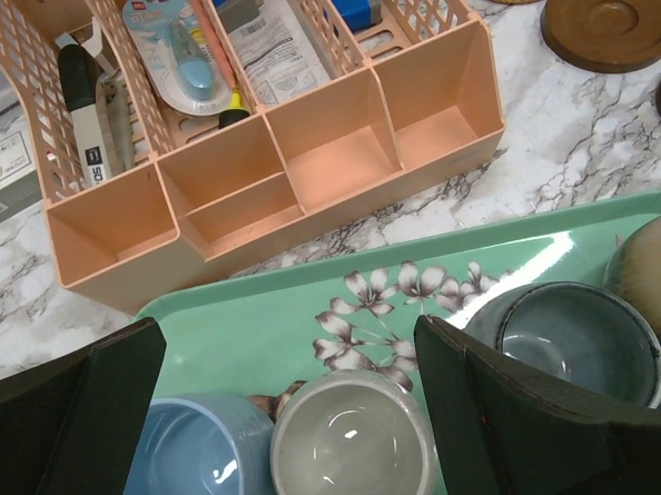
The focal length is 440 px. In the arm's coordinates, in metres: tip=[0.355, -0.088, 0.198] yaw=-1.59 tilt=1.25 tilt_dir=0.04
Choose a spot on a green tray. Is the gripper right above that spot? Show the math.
Green tray: pixel (239, 335)
Going straight down, the gripper lands at: (323, 371)
Error right in the image ≈ -0.072 m
Error up in the image ≈ 0.041 m
Image right, in the arm's axes = (cos(yaw), sin(yaw)) = (cos(-1.59), sin(-1.59)) = (-0.019, -1.000)
Image up, in the arm's axes = (-sin(yaw), cos(yaw)) = (1.000, -0.019)
Move = error right × image right + error up × image up = -0.072 × (-0.019, -1.000) + 0.041 × (1.000, -0.019) = (0.042, 0.071) m
Target = tip + move = (0.355, -0.088) + (0.042, 0.071) = (0.397, -0.017) m
Distance to move = √(0.042² + 0.071²) = 0.082 m
Lined up (within 0.02 m)? 0.082 ≥ 0.02, so no
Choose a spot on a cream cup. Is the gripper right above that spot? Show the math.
Cream cup: pixel (352, 451)
Going straight down, the gripper lands at: (323, 371)
Error right in the image ≈ 0.011 m
Error up in the image ≈ -0.043 m
Image right, in the arm's axes = (cos(yaw), sin(yaw)) = (cos(-1.59), sin(-1.59)) = (-0.019, -1.000)
Image up, in the arm's axes = (-sin(yaw), cos(yaw)) = (1.000, -0.019)
Move = error right × image right + error up × image up = 0.011 × (-0.019, -1.000) + (-0.043) × (1.000, -0.019) = (-0.043, -0.010) m
Target = tip + move = (0.355, -0.088) + (-0.043, -0.010) = (0.312, -0.098) m
Distance to move = √((-0.043)² + (-0.010)²) = 0.044 m
Lined up (within 0.02 m)? 0.044 ≥ 0.02, so no
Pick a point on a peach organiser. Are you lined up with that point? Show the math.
Peach organiser: pixel (316, 146)
Going straight down, the gripper lands at: (323, 371)
Error right in the image ≈ -0.007 m
Error up in the image ≈ 0.184 m
Image right, in the arm's axes = (cos(yaw), sin(yaw)) = (cos(-1.59), sin(-1.59)) = (-0.019, -1.000)
Image up, in the arm's axes = (-sin(yaw), cos(yaw)) = (1.000, -0.019)
Move = error right × image right + error up × image up = -0.007 × (-0.019, -1.000) + 0.184 × (1.000, -0.019) = (0.184, 0.004) m
Target = tip + move = (0.355, -0.088) + (0.184, 0.004) = (0.539, -0.084) m
Distance to move = √(0.184² + 0.004²) = 0.184 m
Lined up (within 0.02 m)? 0.184 ≥ 0.02, so no
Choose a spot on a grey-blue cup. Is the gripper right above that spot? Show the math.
Grey-blue cup: pixel (578, 335)
Going straight down, the gripper lands at: (323, 371)
Error right in the image ≈ 0.156 m
Error up in the image ≈ 0.024 m
Image right, in the arm's axes = (cos(yaw), sin(yaw)) = (cos(-1.59), sin(-1.59)) = (-0.019, -1.000)
Image up, in the arm's axes = (-sin(yaw), cos(yaw)) = (1.000, -0.019)
Move = error right × image right + error up × image up = 0.156 × (-0.019, -1.000) + 0.024 × (1.000, -0.019) = (0.021, -0.156) m
Target = tip + move = (0.355, -0.088) + (0.021, -0.156) = (0.376, -0.244) m
Distance to move = √(0.021² + (-0.156)²) = 0.157 m
Lined up (within 0.02 m)? 0.157 ≥ 0.02, so no
